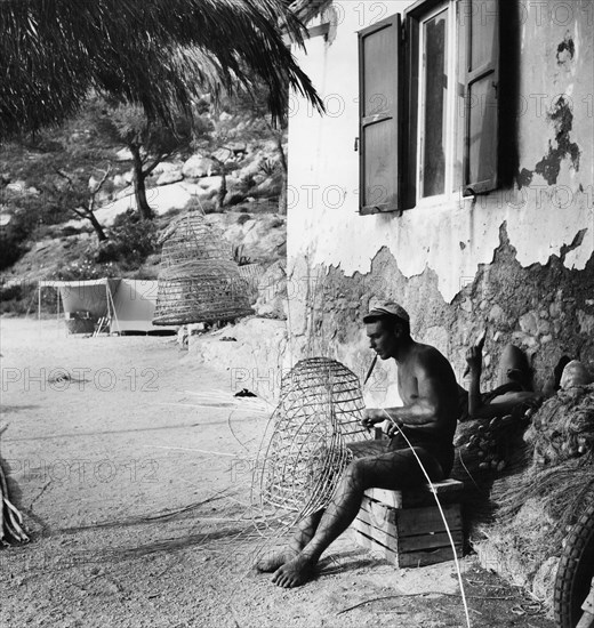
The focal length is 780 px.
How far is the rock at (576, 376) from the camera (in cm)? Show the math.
Edges: (560, 378), (593, 378)
Actual span ≈ 19.7 cm
Apparent span = 593 − 560 = 33 px
Distance from the camera = focal length × actual span / apparent span = 780 × 19.7 / 33 = 465.6 cm
